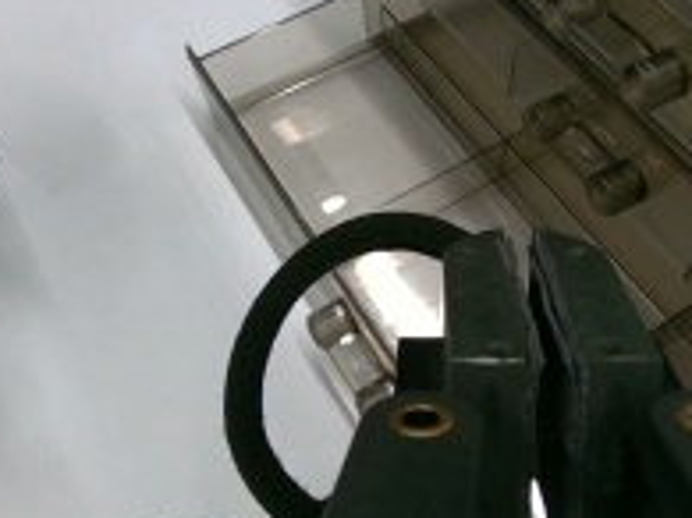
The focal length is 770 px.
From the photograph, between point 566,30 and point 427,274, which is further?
point 427,274

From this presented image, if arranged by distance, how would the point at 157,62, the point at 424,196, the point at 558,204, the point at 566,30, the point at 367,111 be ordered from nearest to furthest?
the point at 566,30, the point at 558,204, the point at 424,196, the point at 367,111, the point at 157,62

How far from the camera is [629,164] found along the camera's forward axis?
17.0cm

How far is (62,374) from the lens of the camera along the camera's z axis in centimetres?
22.1

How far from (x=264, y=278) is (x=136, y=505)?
70mm

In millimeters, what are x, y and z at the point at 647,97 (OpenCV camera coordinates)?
(58, -31, 141)

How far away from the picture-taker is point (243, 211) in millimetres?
247

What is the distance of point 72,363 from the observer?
223 millimetres

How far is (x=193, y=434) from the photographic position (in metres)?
0.208

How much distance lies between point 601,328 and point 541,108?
0.386 ft

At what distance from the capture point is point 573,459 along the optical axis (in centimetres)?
7.5

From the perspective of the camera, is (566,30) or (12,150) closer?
(566,30)

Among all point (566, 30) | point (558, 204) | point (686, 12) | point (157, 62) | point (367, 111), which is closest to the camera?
point (686, 12)

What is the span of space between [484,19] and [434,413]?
0.159m

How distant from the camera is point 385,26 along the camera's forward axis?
0.265 m

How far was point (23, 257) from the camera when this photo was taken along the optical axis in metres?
0.245

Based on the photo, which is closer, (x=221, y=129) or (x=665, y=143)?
(x=665, y=143)

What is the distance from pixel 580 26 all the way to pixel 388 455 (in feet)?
0.388

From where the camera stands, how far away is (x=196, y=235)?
24.3 cm

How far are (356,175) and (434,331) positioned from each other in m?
0.062

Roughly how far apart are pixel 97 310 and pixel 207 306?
0.031 meters

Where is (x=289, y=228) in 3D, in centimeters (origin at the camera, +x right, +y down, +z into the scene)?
(-1.6, -0.9, 23.0)

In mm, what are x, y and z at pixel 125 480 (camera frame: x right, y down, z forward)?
(-54, 55, 203)
